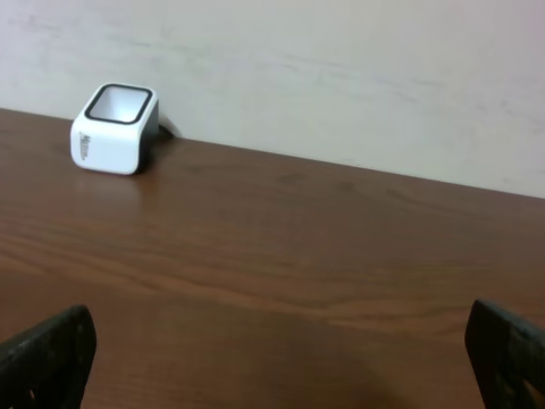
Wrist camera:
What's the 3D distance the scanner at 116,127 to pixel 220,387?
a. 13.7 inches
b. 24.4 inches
a
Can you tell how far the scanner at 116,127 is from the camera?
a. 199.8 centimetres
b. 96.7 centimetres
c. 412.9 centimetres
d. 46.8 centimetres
d
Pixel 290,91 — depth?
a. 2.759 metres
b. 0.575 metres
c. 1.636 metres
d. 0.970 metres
b
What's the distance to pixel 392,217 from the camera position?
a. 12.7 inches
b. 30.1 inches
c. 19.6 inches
c
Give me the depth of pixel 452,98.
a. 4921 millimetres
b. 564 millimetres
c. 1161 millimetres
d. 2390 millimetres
b
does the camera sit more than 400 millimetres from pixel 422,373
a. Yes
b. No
b
